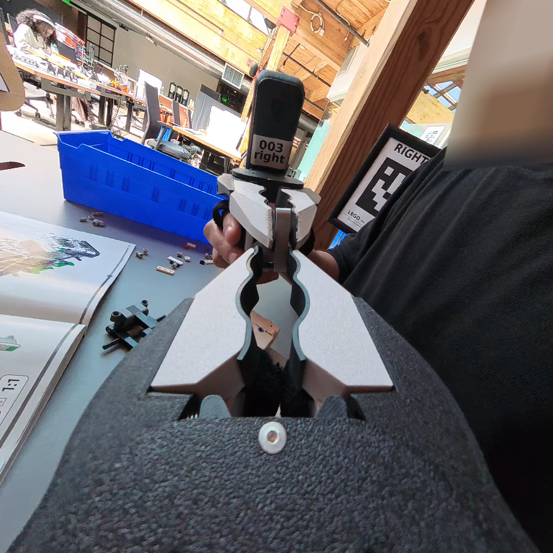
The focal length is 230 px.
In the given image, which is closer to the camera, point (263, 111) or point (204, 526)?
point (204, 526)

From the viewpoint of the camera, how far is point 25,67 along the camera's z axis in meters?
2.004

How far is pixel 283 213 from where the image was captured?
0.410ft

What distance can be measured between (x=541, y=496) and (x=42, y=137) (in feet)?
13.797

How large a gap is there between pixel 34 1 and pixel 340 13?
555.0cm

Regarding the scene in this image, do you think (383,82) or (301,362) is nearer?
(301,362)

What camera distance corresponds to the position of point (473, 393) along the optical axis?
0.208 m

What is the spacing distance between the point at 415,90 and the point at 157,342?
102.9 centimetres

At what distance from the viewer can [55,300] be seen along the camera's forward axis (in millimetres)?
216

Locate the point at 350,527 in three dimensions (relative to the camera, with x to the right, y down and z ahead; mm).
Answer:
(12, 42, 39)

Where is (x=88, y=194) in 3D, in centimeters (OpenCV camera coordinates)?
(-32.0, -14.0, 39.5)

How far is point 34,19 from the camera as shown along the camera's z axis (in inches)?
121.51

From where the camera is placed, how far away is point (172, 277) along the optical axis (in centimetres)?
34.7

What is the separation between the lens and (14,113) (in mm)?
2918

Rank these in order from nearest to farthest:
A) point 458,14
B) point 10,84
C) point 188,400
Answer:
point 188,400
point 10,84
point 458,14

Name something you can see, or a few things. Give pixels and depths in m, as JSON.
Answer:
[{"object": "grey table", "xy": [155, 287], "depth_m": 0.313}, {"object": "small black lego assembly", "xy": [131, 321], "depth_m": 0.231}, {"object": "flat light-grey lego beam", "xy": [282, 239], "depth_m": 0.127}, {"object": "blue plastic bin", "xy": [134, 182], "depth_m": 0.396}]

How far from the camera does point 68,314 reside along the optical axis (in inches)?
8.42

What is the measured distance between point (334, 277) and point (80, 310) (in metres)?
0.387
